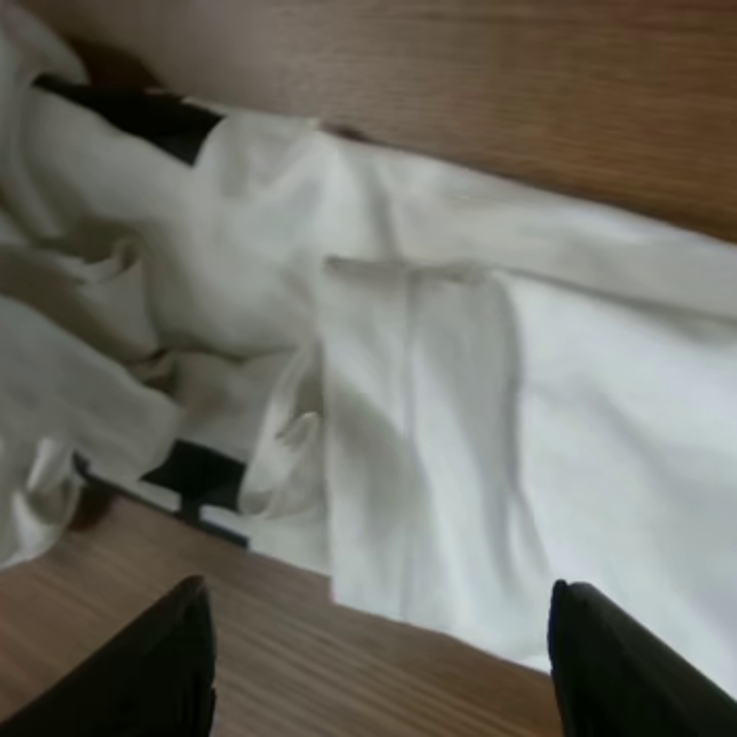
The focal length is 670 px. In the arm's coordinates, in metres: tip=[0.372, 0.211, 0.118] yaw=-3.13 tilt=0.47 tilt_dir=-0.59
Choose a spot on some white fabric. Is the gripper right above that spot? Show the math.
White fabric: pixel (623, 408)
Spot straight below the gripper: (538, 434)
Offset right in the picture ~ 0.022 m
Offset up in the picture ~ 0.010 m
Picture right, in the arm's axes = (cos(yaw), sin(yaw)) = (cos(-3.13), sin(-3.13)) = (-1.000, -0.012)
Picture up, in the arm's axes = (-sin(yaw), cos(yaw)) = (0.012, -1.000)
Move = offset right * picture right + offset up * picture up = 0.022 * (-1.000, -0.012) + 0.010 * (0.012, -1.000) = (-0.022, -0.010) m
Target = tip + move = (0.372, 0.211) + (-0.022, -0.010) = (0.350, 0.201) m
Length of the move = sqrt((-0.022)**2 + (-0.010)**2) = 0.024 m
Lined up (within 0.02 m)? 0.024 >= 0.02, so no
